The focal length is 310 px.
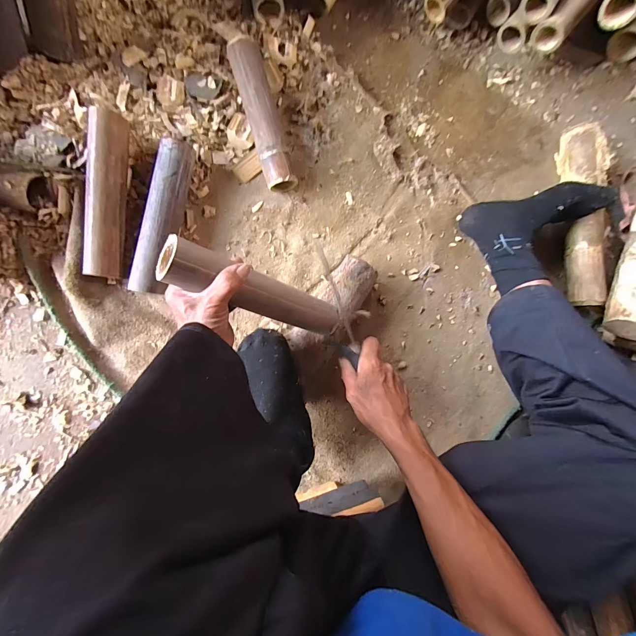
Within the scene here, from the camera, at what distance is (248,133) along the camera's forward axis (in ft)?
1.919

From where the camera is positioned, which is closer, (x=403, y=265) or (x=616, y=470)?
(x=616, y=470)

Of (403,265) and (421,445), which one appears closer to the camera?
(421,445)

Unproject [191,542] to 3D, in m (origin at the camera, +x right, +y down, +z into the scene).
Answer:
(-0.054, 0.097, 0.133)

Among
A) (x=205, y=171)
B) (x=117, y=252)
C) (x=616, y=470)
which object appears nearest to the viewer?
(x=616, y=470)

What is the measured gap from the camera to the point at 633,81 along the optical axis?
0.670 m

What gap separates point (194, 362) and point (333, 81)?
0.618 m

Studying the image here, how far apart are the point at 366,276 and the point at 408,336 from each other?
15.5 cm

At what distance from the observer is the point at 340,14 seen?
63.0 cm

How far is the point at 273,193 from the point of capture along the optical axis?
59.7 centimetres

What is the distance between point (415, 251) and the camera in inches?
24.17

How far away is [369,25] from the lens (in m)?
0.633

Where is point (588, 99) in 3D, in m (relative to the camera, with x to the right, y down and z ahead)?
(0.576, -0.467, 0.661)

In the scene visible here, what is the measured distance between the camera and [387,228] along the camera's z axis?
611 millimetres

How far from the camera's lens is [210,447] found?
0.740 feet

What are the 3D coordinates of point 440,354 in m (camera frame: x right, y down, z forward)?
(0.242, 0.072, 0.610)

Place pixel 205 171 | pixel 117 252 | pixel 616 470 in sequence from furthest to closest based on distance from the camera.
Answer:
pixel 205 171, pixel 117 252, pixel 616 470

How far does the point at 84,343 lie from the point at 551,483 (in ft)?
2.376

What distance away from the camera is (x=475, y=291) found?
621 millimetres

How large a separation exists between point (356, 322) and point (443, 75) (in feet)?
1.790

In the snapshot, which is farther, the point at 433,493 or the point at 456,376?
the point at 456,376

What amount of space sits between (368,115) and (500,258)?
374 mm

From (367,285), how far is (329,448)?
31.0 cm
